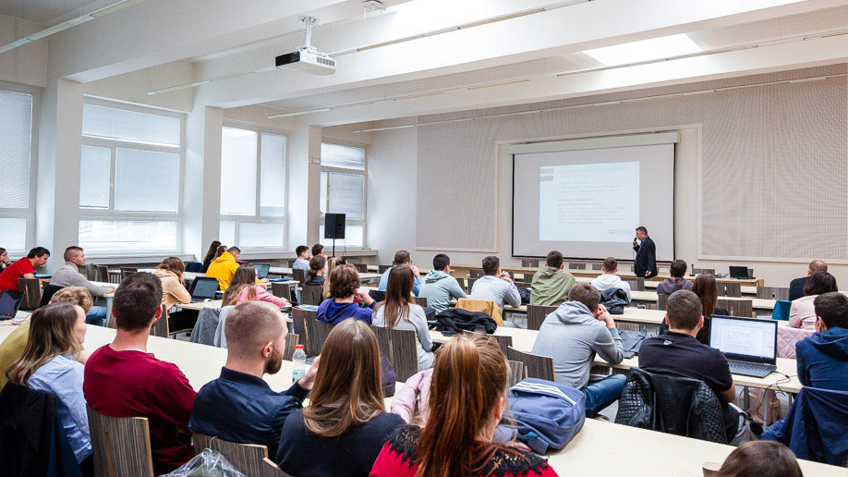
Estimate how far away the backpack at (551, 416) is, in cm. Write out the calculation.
Endpoints: (507, 408), (585, 408)
Real span ≈ 27.2 cm
Span in the image = 585 − 507 = 78 px
Focal length ≈ 630 px
Depth = focal length × real span / span in the image = 630 × 27.2 / 78 = 219.7 cm
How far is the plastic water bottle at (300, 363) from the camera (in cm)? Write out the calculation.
Endpoints: (299, 344), (297, 381)
Real span ≈ 21.4 cm
Span in the image = √((299 − 297)² + (381 − 344)²) = 37 px
Depth = focal length × real span / span in the image = 630 × 21.4 / 37 = 364.4 cm
